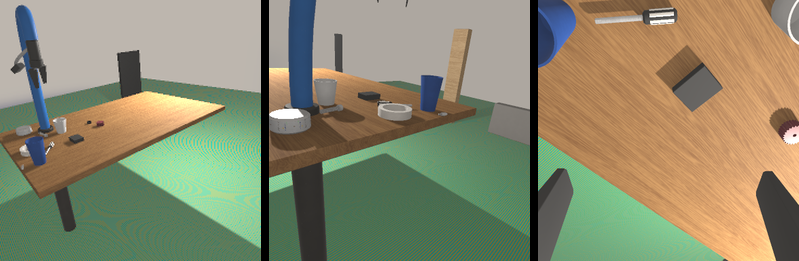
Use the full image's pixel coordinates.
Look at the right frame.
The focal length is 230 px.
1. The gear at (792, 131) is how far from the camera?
45.1 cm
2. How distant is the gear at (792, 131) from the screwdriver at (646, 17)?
33.9 cm
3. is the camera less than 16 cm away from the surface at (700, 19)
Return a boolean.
false
